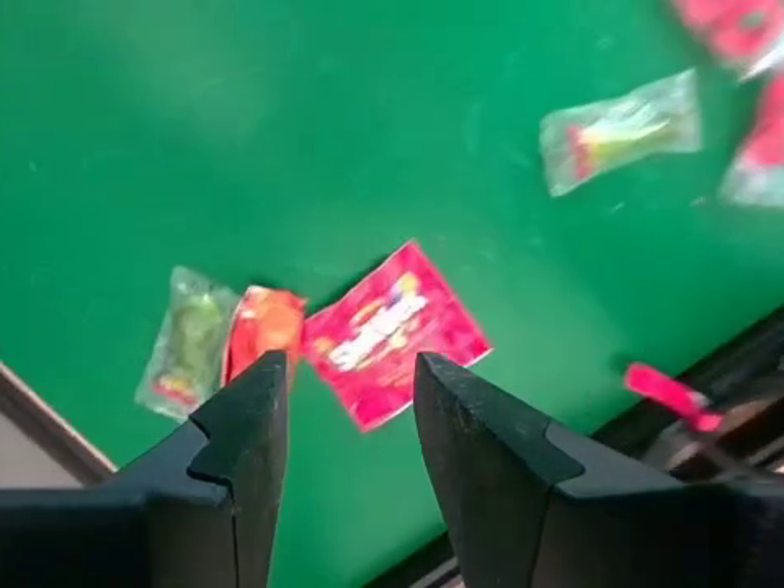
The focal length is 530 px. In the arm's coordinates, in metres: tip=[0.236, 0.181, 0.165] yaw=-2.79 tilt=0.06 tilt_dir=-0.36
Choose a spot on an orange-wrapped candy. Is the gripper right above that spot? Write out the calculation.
Orange-wrapped candy: pixel (268, 317)
Going straight down, the gripper lands at: (350, 222)
Gap right in the picture ≈ -0.041 m
Gap up in the picture ≈ -0.047 m
Picture right, in the arm's axes = (cos(yaw), sin(yaw)) = (cos(-2.79), sin(-2.79)) = (-0.939, -0.344)
Picture up, in the arm's axes = (-sin(yaw), cos(yaw)) = (0.344, -0.939)
Move = gap right × picture right + gap up × picture up = -0.041 × (-0.939, -0.344) + (-0.047) × (0.344, -0.939) = (0.022, 0.058) m
Goal = tip + move = (0.236, 0.181) + (0.022, 0.058) = (0.258, 0.239) m
Length of the move = √(0.022² + 0.058²) = 0.062 m
Lined up (within 0.02 m)? 0.062 ≥ 0.02, so no
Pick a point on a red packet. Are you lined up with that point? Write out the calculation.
Red packet: pixel (399, 317)
Going straight down, the gripper lands at: (350, 222)
Gap right in the picture ≈ 0.027 m
Gap up in the picture ≈ -0.049 m
Picture right, in the arm's axes = (cos(yaw), sin(yaw)) = (cos(-2.79), sin(-2.79)) = (-0.939, -0.344)
Picture up, in the arm's axes = (-sin(yaw), cos(yaw)) = (0.344, -0.939)
Move = gap right × picture right + gap up × picture up = 0.027 × (-0.939, -0.344) + (-0.049) × (0.344, -0.939) = (-0.042, 0.037) m
Goal = tip + move = (0.236, 0.181) + (-0.042, 0.037) = (0.194, 0.218) m
Length of the move = √((-0.042)² + 0.037²) = 0.056 m
Lined up (within 0.02 m)? 0.056 ≥ 0.02, so no
